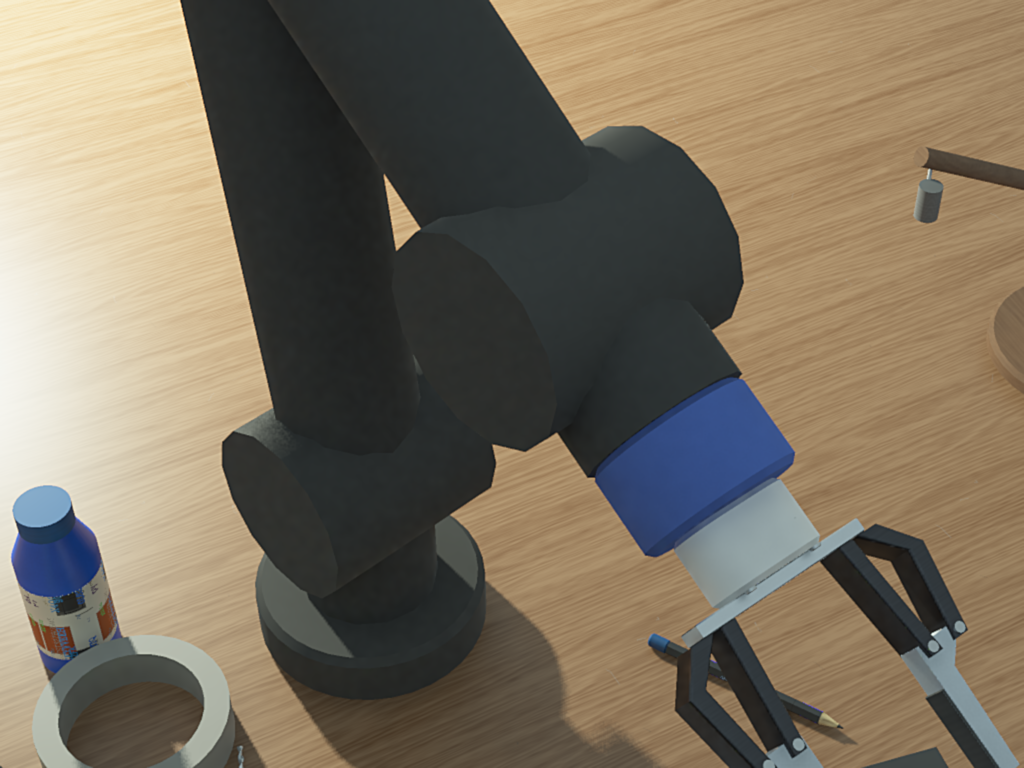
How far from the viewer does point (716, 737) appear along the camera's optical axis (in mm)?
647

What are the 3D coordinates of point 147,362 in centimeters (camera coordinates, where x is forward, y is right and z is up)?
(114.8, -24.1, 1.4)

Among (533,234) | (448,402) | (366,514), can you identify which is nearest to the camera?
(533,234)

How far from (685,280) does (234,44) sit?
8.40 inches

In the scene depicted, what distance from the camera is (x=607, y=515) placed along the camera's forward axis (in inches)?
40.98

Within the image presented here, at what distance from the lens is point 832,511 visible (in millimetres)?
1041

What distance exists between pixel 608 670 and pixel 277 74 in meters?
0.395

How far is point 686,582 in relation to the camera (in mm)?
1001

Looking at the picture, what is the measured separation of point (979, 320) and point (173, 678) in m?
0.582

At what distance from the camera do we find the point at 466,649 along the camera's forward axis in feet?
3.131

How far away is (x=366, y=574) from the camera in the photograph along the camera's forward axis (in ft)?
2.984

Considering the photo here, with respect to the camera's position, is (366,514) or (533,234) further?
(366,514)

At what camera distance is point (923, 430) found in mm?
1091

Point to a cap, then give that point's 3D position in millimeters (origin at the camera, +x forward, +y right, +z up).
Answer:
(928,200), at (980, 235, 103)

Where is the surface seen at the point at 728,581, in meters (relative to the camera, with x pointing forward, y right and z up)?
(0.664, 0.083, -0.075)

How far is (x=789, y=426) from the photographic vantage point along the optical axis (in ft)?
3.594

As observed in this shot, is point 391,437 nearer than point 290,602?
Yes

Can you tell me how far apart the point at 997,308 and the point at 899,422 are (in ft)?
0.407
